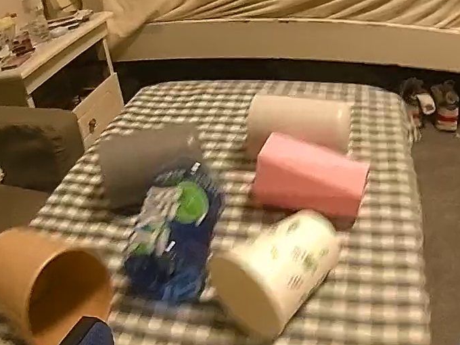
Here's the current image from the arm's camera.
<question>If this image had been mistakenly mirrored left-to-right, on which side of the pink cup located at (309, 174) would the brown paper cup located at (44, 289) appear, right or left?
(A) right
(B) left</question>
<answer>(A)</answer>
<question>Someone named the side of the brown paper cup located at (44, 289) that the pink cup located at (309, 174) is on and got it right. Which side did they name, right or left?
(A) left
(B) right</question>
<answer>(B)</answer>
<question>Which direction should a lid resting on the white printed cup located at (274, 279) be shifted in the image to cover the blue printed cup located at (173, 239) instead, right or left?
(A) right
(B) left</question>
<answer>(B)</answer>
